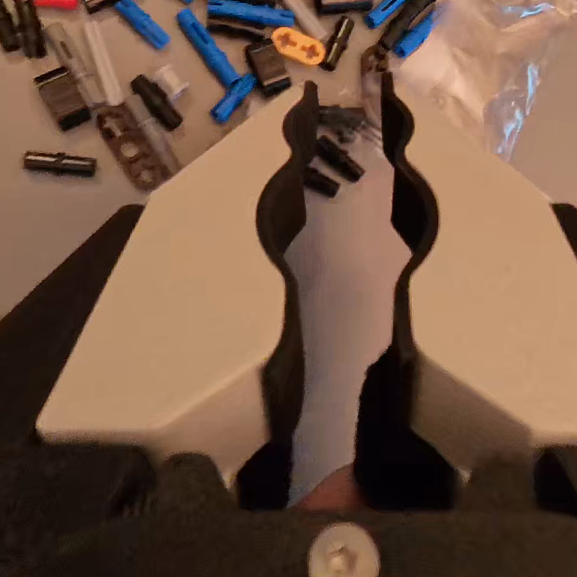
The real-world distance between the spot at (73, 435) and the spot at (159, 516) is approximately 0.016 meters.
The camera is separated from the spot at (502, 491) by 0.062 meters.
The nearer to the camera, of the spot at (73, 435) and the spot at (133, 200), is the spot at (73, 435).
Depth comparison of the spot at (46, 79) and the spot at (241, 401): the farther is the spot at (46, 79).
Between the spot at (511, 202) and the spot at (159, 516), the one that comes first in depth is the spot at (159, 516).
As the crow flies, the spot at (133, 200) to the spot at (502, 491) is 0.124 meters.
